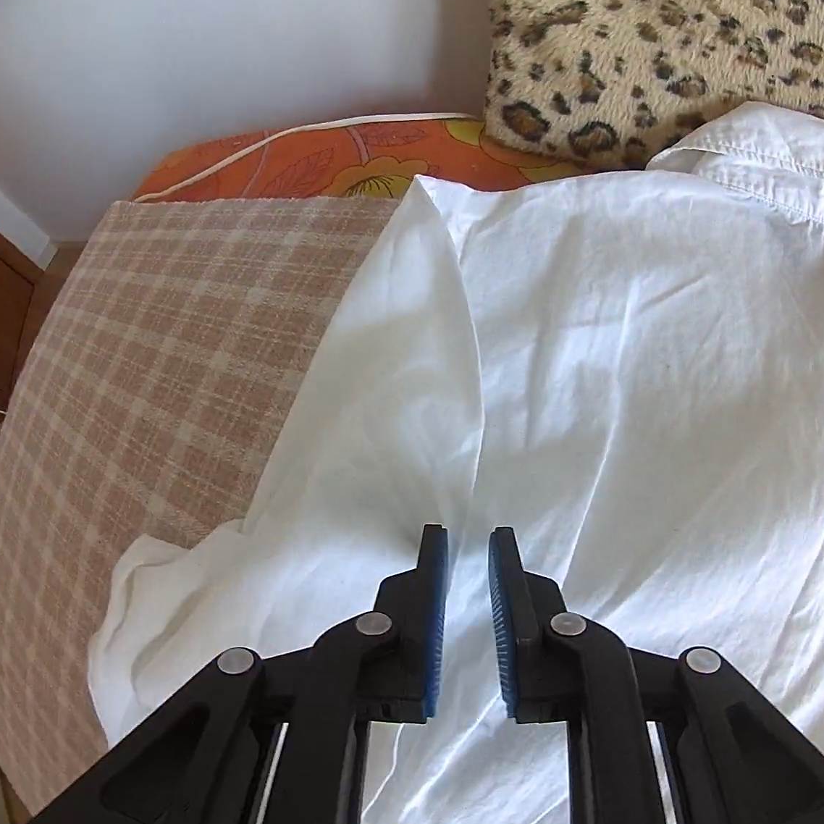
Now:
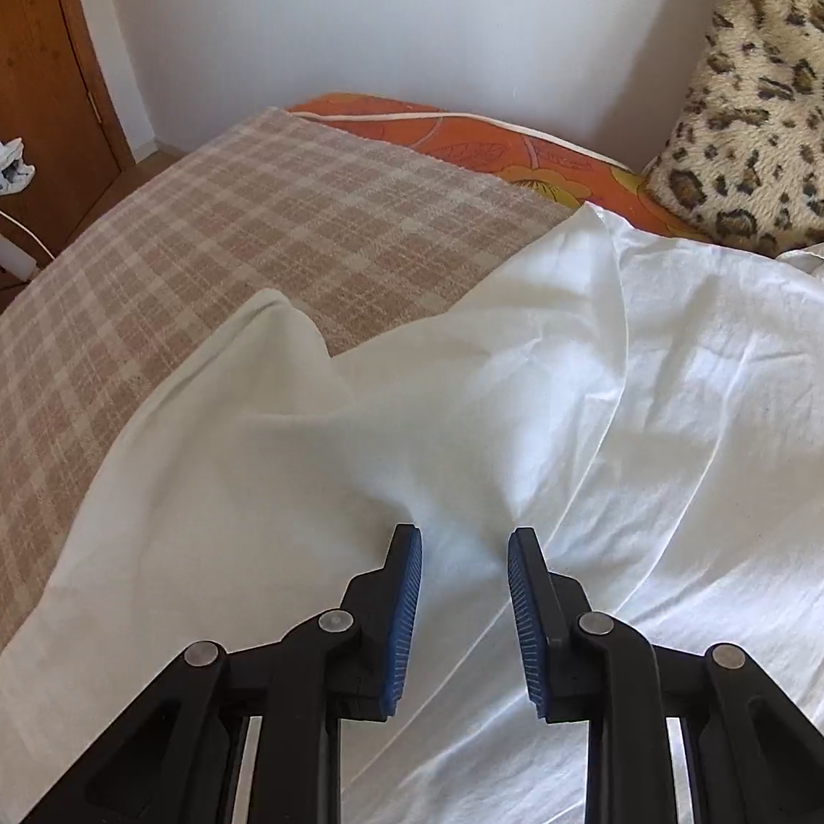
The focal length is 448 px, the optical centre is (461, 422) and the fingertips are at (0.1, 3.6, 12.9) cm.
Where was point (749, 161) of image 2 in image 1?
[582, 66]
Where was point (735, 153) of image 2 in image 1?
[563, 62]
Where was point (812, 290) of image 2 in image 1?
[697, 190]
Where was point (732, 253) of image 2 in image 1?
[591, 180]
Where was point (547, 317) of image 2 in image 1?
[388, 366]
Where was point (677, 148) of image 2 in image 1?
[499, 81]
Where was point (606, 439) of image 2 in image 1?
[478, 482]
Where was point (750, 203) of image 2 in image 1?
[600, 111]
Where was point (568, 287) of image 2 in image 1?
[407, 313]
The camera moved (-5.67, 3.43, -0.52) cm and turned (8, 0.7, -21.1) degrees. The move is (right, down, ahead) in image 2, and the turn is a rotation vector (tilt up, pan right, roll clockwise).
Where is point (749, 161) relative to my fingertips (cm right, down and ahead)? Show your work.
Match in image 1: (582, 66)
Lens distortion: too large to triangulate
Depth by eye ≈ 18.4 cm
Right of the camera ≈ 16.5 cm
Down from the camera ≈ -15.0 cm
Offset = (right, down, depth) - fingertips = (16.5, -15.0, 18.4) - (0.1, 3.6, 12.9) = (16.4, -18.6, 5.5) cm
Between the fingers? no
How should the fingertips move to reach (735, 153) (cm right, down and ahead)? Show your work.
Match in image 1: (563, 62)
Lens distortion: too large to triangulate
Depth by eye ≈ 18.7 cm
Right of the camera ≈ 15.8 cm
Down from the camera ≈ -15.6 cm
Offset = (right, down, depth) - fingertips = (15.8, -15.6, 18.7) - (0.1, 3.6, 12.9) = (15.7, -19.2, 5.8) cm
Between the fingers? no
